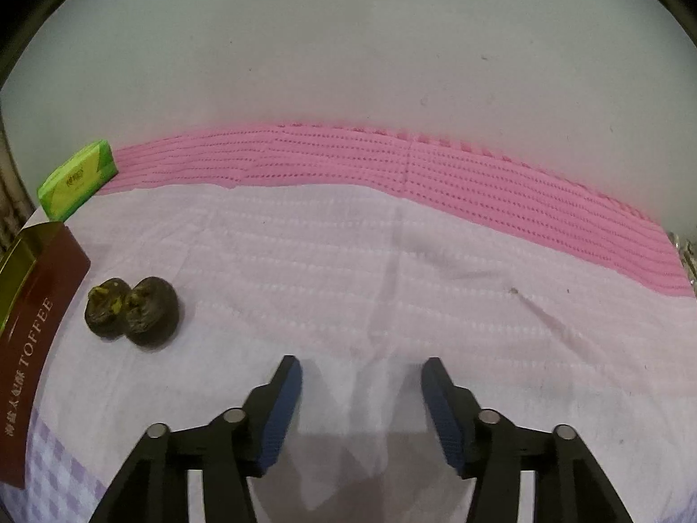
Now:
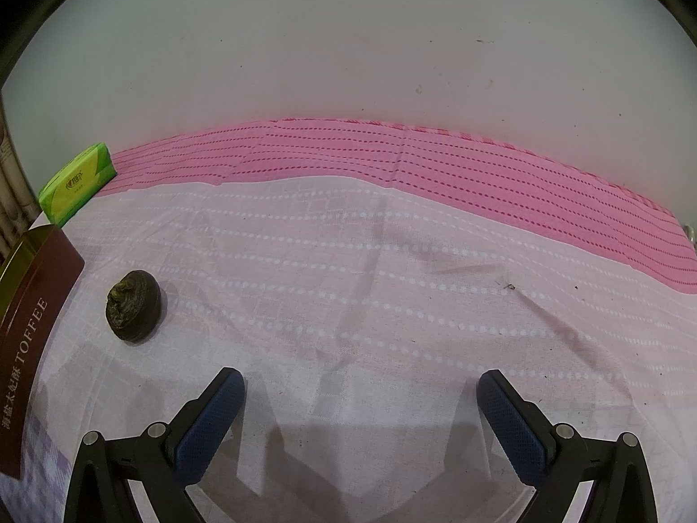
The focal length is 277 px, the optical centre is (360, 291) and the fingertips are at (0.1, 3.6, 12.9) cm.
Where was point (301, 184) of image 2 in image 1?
[318, 191]
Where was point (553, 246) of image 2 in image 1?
[547, 253]
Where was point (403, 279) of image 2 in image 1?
[422, 283]
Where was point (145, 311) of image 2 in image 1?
[167, 314]
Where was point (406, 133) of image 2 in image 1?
[410, 144]
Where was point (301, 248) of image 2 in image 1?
[324, 252]
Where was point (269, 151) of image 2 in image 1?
[281, 156]
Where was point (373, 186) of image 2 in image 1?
[387, 195]
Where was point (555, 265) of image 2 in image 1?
[549, 271]
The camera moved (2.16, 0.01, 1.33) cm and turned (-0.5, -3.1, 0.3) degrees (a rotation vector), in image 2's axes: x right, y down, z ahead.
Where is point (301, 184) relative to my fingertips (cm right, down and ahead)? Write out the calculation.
In image 1: (318, 191)
Lens distortion: small
Corrected for the turn = (318, 191) rotated by (0.5, 3.1, -0.3) degrees = (333, 189)
Disparity in x = 333 - 301 = 32 px
Pixels from centre = 333 - 360 = -27 px
Depth = (focal length * move right - pixels from centre * move ahead) / disparity = (277 * 2.16 - (-27) * 1.33) / 32 = (598.32 - (-35.91)) / 32 = 634.23 / 32 = 19.8 cm
Right of the camera ≈ -4.5 cm
Down from the camera ≈ -8.2 cm
Offset = (right, down, depth) - fingertips = (-4.5, -8.2, 19.8) - (0.1, 3.6, 12.9) = (-4.6, -11.8, 6.9) cm
If I closed now, would that point be between the fingertips? no
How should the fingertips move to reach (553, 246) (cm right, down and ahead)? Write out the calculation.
In image 1: (547, 253)
Lens distortion: too large to triangulate
Depth ≈ 16.6 cm
Right of the camera ≈ 14.2 cm
Down from the camera ≈ -3.3 cm
Offset = (right, down, depth) - fingertips = (14.2, -3.3, 16.6) - (0.1, 3.6, 12.9) = (14.1, -6.9, 3.7) cm
If I closed now, would that point be between the fingertips? no
